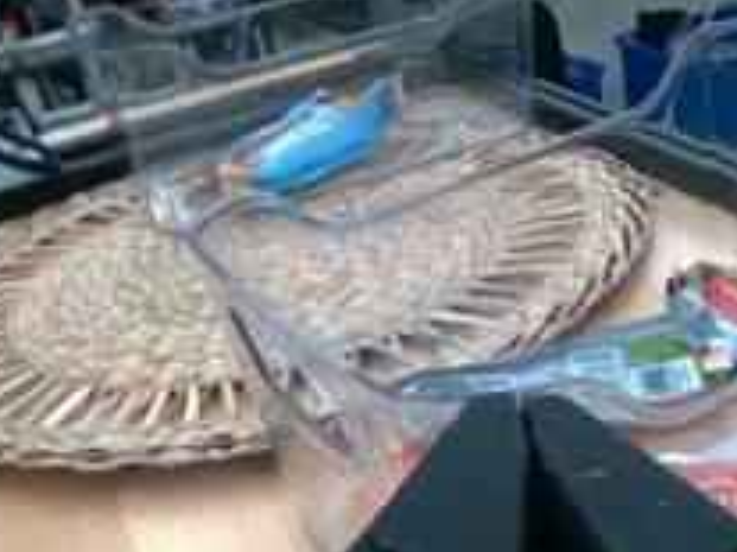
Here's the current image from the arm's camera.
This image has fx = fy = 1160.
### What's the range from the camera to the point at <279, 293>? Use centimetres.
Approximately 54.3 cm.

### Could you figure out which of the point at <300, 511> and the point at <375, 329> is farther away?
The point at <375, 329>.

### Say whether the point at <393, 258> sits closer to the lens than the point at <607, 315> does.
Nope

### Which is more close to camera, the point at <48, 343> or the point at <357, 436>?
The nearer one is the point at <357, 436>.

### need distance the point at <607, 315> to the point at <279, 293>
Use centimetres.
About 15.7 cm, straight-line.

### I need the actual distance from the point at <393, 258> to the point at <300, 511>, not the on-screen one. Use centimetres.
About 18.5 cm apart.

